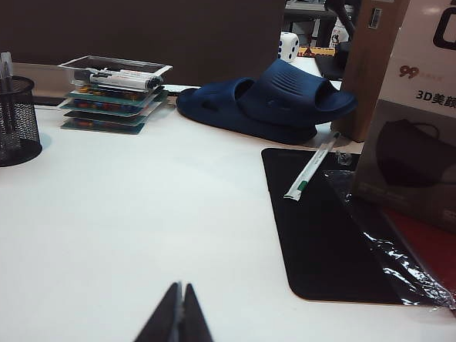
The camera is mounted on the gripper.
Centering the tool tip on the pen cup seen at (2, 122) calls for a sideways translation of 10 in to the left.
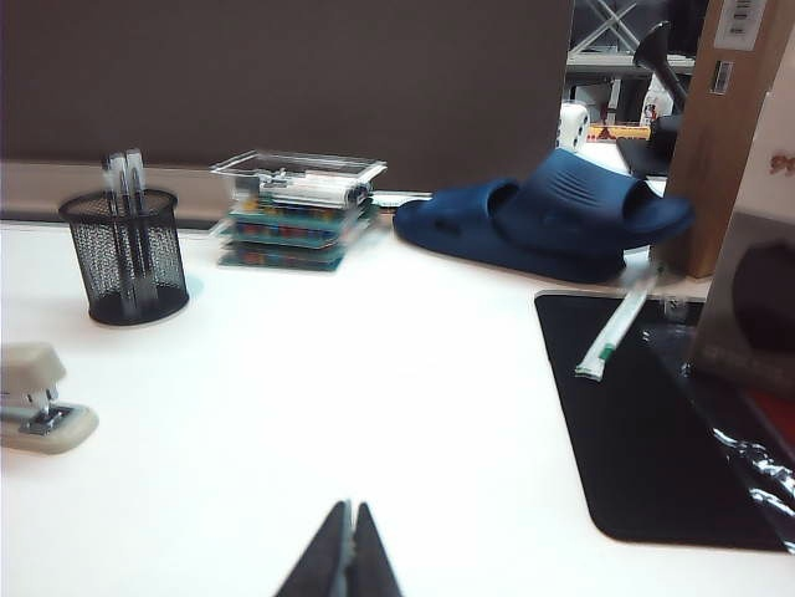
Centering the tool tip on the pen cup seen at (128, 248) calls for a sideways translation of 9 in to the left.
